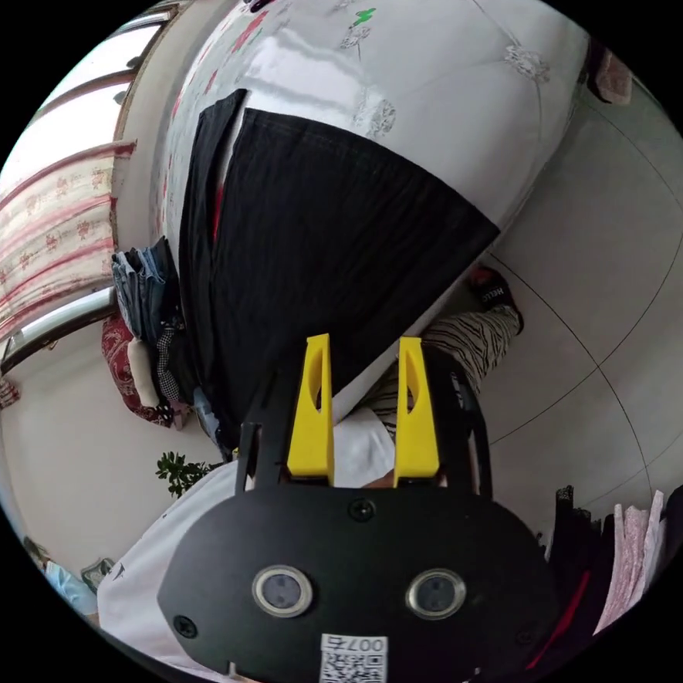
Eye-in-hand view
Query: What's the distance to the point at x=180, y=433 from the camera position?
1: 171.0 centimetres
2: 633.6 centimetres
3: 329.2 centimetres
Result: 1
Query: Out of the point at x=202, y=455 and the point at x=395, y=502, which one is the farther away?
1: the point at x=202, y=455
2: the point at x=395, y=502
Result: 1
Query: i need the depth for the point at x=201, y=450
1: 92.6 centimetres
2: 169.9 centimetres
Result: 2
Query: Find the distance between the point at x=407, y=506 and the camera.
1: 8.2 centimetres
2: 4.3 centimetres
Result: 2
